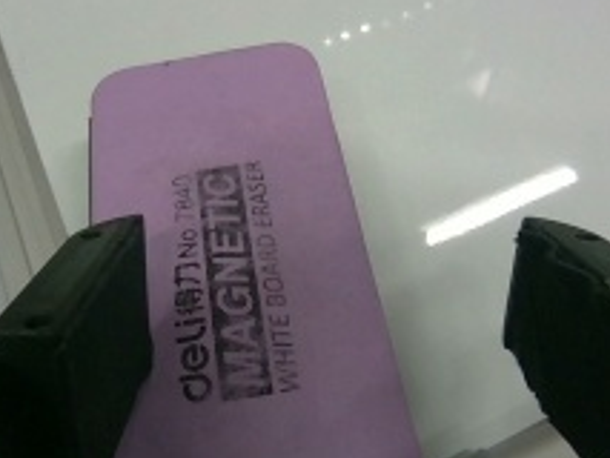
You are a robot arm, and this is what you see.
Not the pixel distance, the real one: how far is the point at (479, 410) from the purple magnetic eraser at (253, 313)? Around 6.0 cm.
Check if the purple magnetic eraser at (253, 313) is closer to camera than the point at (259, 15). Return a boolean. true
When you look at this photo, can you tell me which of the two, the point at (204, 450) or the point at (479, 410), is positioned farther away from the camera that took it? The point at (479, 410) is deeper.
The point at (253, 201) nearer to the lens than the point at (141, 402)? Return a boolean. false
